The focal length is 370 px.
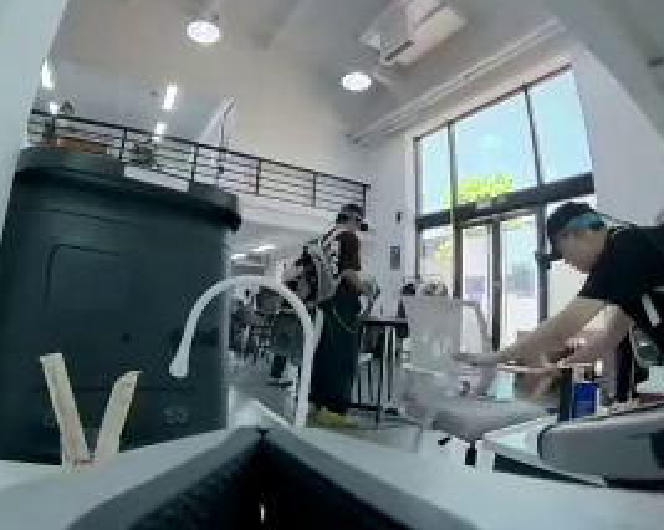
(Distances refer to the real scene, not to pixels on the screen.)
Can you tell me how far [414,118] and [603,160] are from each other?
3346mm

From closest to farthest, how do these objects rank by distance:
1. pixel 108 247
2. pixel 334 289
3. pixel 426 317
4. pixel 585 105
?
pixel 108 247
pixel 426 317
pixel 334 289
pixel 585 105

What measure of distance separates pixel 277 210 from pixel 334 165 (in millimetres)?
1642

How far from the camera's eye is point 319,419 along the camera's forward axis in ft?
8.587

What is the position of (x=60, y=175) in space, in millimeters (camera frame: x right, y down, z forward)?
(-460, -154, 527)

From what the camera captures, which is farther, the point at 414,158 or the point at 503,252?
the point at 414,158

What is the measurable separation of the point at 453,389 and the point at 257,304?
3818 millimetres

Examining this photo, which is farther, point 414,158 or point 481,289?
point 414,158

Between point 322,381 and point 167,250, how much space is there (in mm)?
2159

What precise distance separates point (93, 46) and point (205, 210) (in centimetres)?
570.4

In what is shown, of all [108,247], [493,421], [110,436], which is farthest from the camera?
[493,421]

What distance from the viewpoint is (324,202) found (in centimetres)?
678.5

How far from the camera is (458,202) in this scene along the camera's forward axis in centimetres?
626.7

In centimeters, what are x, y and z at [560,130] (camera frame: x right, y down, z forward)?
(328.0, -182.9, 490.0)

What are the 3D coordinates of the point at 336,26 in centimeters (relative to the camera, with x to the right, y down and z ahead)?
(19.0, -374.1, 532.8)

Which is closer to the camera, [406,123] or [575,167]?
[575,167]

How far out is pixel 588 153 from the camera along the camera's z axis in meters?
4.594

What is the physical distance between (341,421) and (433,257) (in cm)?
448.1

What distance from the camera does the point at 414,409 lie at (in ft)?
4.999

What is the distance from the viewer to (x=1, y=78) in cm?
33.0

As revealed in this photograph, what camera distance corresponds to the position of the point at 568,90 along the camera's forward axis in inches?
187.80

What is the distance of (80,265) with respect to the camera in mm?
570

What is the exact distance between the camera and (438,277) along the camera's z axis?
6.418 m
